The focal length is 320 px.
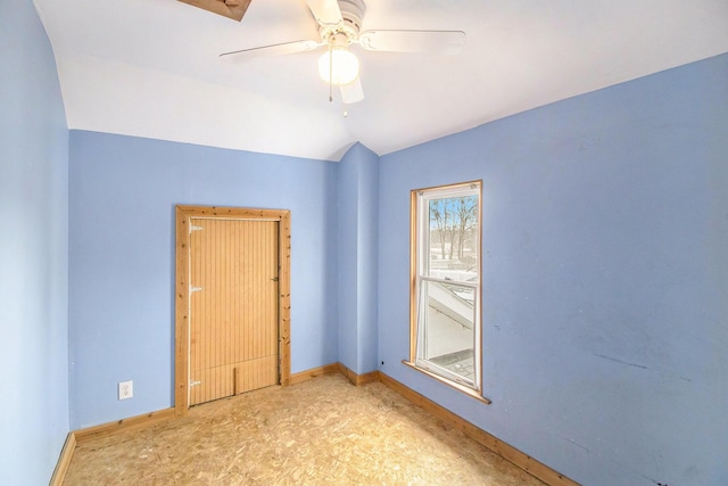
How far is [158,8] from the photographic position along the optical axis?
1.62 metres

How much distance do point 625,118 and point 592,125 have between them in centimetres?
15

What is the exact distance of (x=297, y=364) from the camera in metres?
3.42

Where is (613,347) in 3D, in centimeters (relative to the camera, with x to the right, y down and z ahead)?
(138, 58, 178)

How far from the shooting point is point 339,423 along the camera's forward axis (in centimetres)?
267

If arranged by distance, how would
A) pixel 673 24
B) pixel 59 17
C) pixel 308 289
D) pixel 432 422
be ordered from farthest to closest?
1. pixel 308 289
2. pixel 432 422
3. pixel 59 17
4. pixel 673 24

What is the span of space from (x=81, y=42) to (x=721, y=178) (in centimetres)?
344

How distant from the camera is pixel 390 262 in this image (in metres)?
3.32

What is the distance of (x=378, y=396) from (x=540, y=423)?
4.89 ft

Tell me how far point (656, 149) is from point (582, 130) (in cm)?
38

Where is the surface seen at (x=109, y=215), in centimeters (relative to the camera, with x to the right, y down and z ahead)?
(-200, -21, 252)

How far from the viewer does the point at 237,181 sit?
10.0 feet

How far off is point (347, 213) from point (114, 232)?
6.72 ft

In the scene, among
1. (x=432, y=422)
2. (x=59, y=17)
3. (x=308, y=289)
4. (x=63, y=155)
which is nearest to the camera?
(x=59, y=17)

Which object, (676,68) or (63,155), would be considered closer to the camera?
(676,68)

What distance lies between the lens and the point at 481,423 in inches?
95.3

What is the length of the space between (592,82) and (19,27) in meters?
2.81

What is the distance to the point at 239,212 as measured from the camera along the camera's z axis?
3.03m

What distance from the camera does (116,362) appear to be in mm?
2553

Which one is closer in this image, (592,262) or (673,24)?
(673,24)

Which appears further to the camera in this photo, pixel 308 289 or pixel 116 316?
pixel 308 289

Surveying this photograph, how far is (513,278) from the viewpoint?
225 cm

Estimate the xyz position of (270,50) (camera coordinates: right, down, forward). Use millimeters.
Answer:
(-442, -906, 1513)
